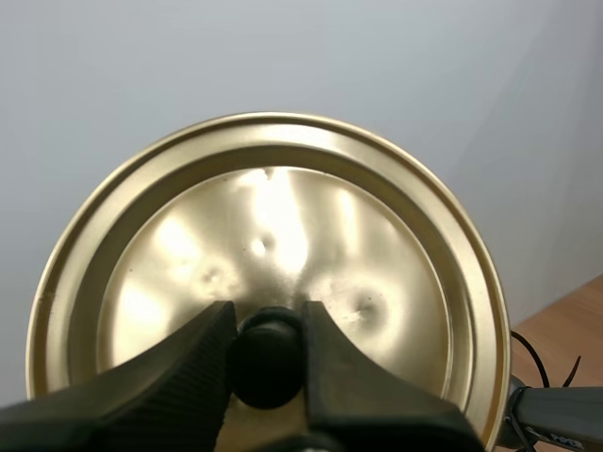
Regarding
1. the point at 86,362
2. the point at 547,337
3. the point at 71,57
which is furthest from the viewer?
the point at 547,337

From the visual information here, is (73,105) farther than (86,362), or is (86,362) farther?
(73,105)

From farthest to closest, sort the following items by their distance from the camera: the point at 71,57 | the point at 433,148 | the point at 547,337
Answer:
1. the point at 547,337
2. the point at 433,148
3. the point at 71,57

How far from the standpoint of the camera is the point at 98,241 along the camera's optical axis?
0.462 feet

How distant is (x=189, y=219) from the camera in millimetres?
150

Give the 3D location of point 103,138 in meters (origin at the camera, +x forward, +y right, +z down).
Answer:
(0.387, -0.219, -0.092)

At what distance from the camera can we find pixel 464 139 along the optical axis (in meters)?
0.550

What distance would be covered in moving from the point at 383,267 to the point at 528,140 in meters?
0.575

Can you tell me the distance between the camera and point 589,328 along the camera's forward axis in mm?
671

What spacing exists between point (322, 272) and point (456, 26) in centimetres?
48.7

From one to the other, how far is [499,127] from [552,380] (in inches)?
16.98

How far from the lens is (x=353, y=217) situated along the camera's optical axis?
0.151 m

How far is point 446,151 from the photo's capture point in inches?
21.48

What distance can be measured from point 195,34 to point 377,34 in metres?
0.220

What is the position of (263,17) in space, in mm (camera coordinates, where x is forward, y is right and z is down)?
(405, -50, -232)

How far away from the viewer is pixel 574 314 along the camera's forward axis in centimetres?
70.5

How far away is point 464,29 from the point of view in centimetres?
49.5

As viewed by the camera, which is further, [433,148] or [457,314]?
[433,148]

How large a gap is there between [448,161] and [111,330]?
52.0 cm

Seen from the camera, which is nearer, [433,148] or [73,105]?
[73,105]

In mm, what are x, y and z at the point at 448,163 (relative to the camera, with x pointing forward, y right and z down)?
(555, 213, -94)

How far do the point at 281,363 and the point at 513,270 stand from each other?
2.271 ft

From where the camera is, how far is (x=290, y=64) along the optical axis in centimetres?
43.0
